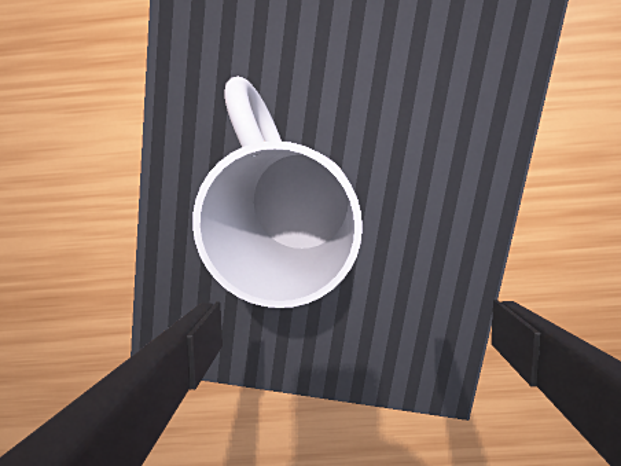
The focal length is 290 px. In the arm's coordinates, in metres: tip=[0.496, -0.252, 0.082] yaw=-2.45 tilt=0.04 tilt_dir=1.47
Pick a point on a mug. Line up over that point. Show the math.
Mug: at (274, 213)
Going straight down, the gripper lands at: (348, 252)
Error right in the image ≈ -0.050 m
Error up in the image ≈ 0.028 m
Image right, in the arm's axes = (cos(yaw), sin(yaw)) = (cos(-2.45), sin(-2.45)) = (-0.770, -0.638)
Image up, in the arm's axes = (-sin(yaw), cos(yaw)) = (0.638, -0.770)
Move = error right × image right + error up × image up = -0.050 × (-0.770, -0.638) + 0.028 × (0.638, -0.770) = (0.056, 0.010) m
Goal = tip + move = (0.496, -0.252) + (0.056, 0.010) = (0.552, -0.242) m
Distance to move = √(0.056² + 0.010²) = 0.057 m
Lined up before moving (within 0.02 m)? 0.057 ≥ 0.02, so no
